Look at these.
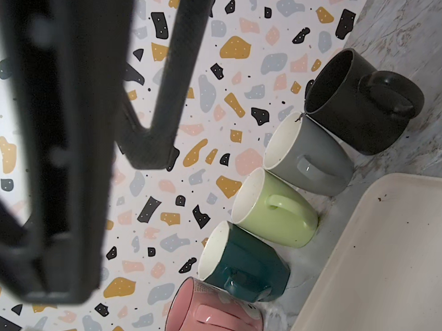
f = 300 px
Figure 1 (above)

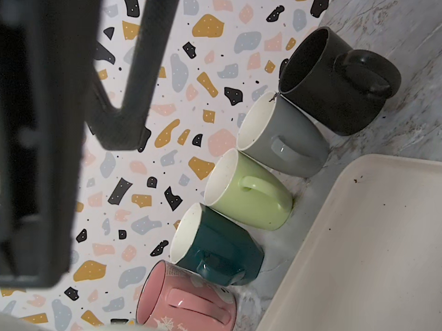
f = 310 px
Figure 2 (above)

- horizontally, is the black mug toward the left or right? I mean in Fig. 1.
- right
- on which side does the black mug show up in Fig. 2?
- right
